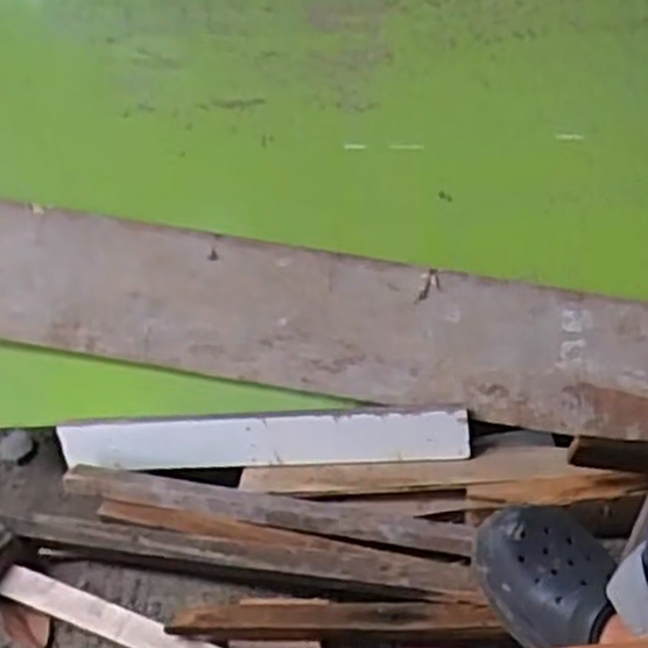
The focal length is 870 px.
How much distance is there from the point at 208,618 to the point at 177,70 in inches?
24.75

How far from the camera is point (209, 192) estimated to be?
115.0cm

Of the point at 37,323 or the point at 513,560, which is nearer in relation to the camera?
the point at 513,560

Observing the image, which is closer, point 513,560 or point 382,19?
point 513,560

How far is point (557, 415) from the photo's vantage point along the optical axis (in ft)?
3.305

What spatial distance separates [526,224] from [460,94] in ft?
0.574

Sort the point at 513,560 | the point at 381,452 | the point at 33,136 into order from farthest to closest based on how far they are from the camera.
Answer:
the point at 33,136 → the point at 381,452 → the point at 513,560

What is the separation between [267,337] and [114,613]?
35.6 centimetres

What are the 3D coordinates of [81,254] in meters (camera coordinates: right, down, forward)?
(-0.276, -0.074, 1.092)

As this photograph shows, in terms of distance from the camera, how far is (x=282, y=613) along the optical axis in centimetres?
87.2

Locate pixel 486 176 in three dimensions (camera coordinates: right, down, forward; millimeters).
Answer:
(205, -178, 1096)

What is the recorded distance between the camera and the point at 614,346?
1.007 meters

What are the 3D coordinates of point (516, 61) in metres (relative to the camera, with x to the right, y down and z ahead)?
(0.237, -0.311, 1.082)

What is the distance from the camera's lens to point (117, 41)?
110.2 cm

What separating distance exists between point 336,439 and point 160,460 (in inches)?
8.54

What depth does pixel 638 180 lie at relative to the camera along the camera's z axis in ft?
3.580

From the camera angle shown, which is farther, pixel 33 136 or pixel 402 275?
pixel 33 136

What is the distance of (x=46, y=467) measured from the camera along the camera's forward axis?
1.192 meters

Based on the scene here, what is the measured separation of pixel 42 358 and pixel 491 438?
1.793 feet

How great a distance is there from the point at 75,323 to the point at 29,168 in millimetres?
238

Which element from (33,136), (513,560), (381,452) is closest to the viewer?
(513,560)

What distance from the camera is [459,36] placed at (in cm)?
107.1

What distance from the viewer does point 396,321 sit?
41.51 inches
